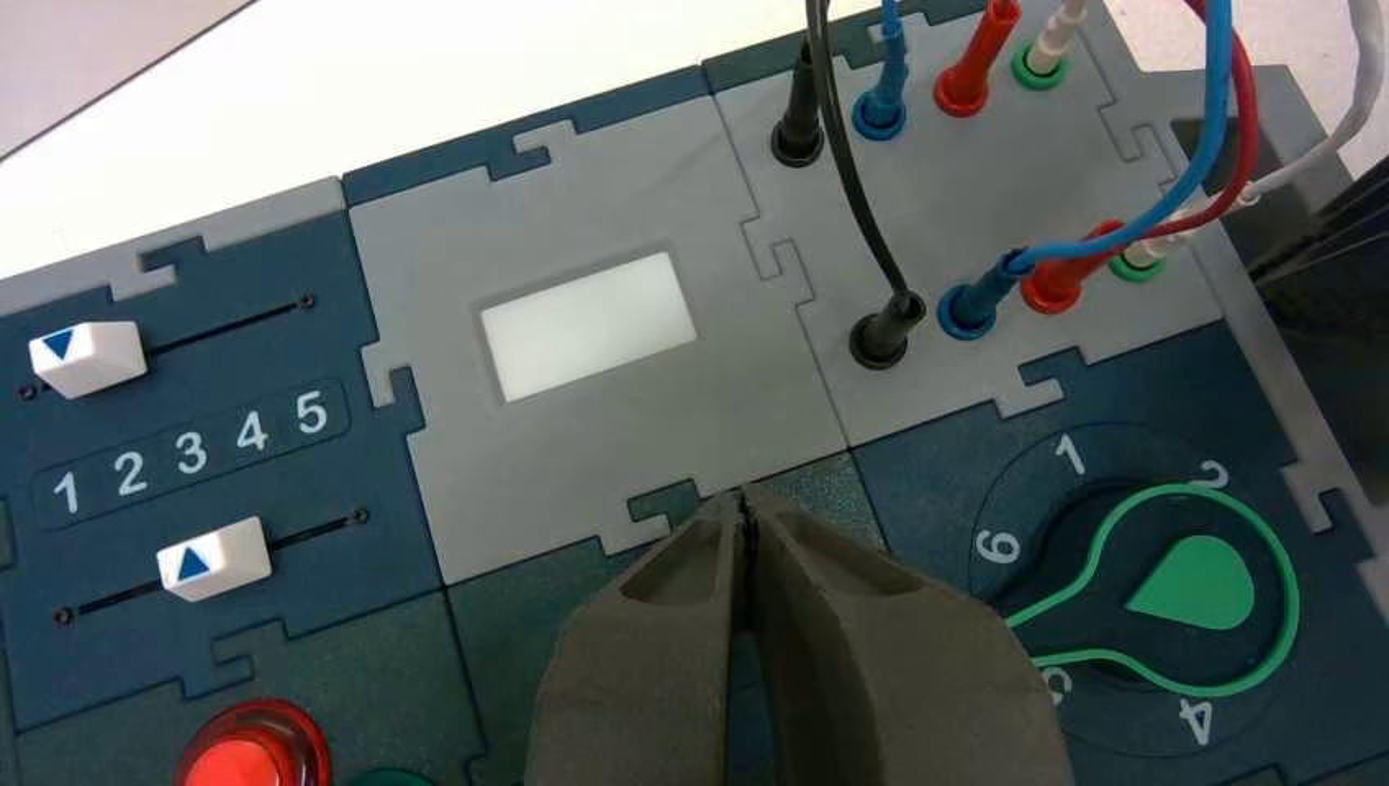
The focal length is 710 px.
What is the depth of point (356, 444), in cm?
16.8
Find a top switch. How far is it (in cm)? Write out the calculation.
Pixel: (89, 356)
Edge pixels: (77, 324), (99, 389)
Span in pixels = √((99 − 77)² + (389 − 324)²) = 69 px
Real span ≈ 1.6 cm
Distance = focal length × real span / span in pixels = 710 × 1.6 / 69 = 16.5 cm
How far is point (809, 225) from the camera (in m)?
0.178
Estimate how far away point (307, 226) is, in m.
0.180
